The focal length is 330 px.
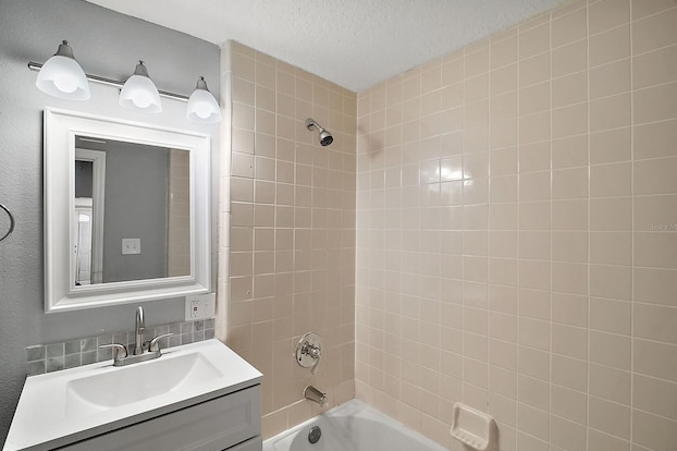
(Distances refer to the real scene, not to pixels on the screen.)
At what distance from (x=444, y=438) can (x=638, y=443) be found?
77 centimetres

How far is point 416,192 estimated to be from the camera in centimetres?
177

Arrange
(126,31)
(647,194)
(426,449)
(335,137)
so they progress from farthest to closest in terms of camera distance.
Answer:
1. (335,137)
2. (426,449)
3. (126,31)
4. (647,194)

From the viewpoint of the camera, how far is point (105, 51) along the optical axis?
1296mm

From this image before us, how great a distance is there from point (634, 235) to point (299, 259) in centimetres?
141

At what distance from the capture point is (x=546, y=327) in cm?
131

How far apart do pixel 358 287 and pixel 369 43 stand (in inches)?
53.8

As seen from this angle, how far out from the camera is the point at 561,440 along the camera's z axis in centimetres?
127

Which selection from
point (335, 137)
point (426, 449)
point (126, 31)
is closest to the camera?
point (126, 31)

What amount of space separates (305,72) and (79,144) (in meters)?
1.14

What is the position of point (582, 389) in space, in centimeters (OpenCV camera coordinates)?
(92, 62, 122)

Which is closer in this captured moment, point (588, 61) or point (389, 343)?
point (588, 61)

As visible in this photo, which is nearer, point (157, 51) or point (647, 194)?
point (647, 194)

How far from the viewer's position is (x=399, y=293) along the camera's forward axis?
6.05 feet

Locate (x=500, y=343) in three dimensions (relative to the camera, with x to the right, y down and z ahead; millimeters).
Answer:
(713, 522, 1438)

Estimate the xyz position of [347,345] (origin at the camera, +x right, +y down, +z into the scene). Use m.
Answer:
(0.06, 0.76, 2.05)

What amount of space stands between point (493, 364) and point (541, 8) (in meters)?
1.50

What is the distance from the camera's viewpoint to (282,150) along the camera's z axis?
1.73 m

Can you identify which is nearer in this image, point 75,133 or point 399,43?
point 75,133

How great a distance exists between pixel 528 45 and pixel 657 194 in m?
0.76

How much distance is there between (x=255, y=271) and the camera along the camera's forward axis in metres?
1.61

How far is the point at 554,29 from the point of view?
4.27 feet

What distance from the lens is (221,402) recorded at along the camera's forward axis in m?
1.09
